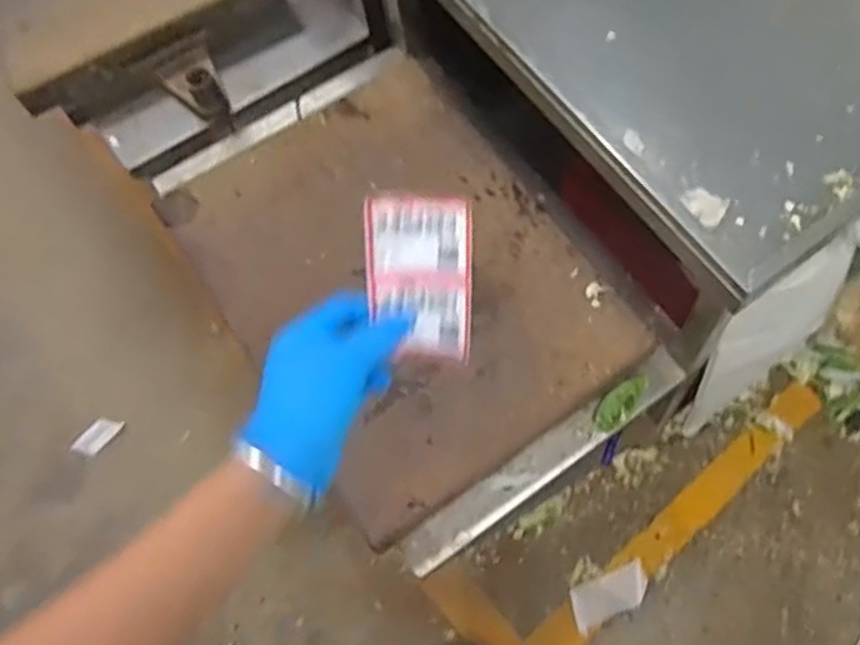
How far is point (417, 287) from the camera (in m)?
0.50
